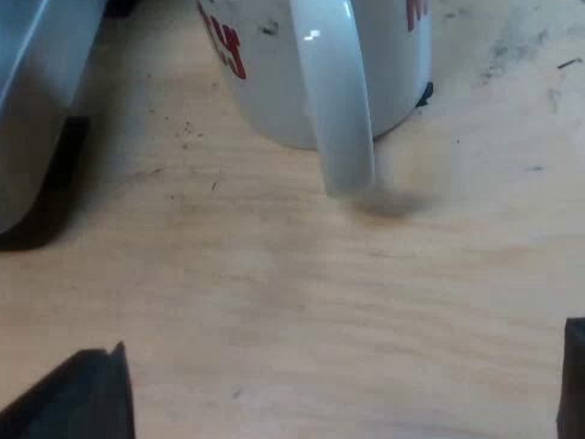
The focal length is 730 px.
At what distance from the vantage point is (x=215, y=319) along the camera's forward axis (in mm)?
243

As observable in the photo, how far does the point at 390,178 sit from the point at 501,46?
0.078 meters

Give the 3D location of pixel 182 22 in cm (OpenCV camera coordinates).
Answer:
(-4.9, -8.8, 33.1)

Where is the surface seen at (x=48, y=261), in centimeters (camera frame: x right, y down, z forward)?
(-8.8, 1.5, 26.9)

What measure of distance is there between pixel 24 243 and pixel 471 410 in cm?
17.1

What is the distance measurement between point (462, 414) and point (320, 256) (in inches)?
2.81

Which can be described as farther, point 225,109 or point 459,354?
point 225,109

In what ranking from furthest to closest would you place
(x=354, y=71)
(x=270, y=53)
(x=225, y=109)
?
(x=225, y=109), (x=270, y=53), (x=354, y=71)

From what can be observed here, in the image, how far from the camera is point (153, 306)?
251mm

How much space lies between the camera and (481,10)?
0.303 m

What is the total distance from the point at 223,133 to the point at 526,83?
11.9 centimetres

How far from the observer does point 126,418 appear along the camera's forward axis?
4.23 inches

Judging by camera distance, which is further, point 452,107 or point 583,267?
point 452,107

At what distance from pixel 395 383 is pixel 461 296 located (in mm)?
36

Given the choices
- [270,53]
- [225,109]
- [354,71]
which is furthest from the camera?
[225,109]

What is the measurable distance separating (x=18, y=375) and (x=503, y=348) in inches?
6.13

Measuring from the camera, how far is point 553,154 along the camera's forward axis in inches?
10.09

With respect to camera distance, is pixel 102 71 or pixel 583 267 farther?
pixel 102 71

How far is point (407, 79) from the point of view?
0.855 feet

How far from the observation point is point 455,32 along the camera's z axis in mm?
298

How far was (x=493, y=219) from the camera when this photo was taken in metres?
0.245

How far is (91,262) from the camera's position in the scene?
0.871 ft

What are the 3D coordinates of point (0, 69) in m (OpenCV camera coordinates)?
(-0.098, -0.051, 0.254)
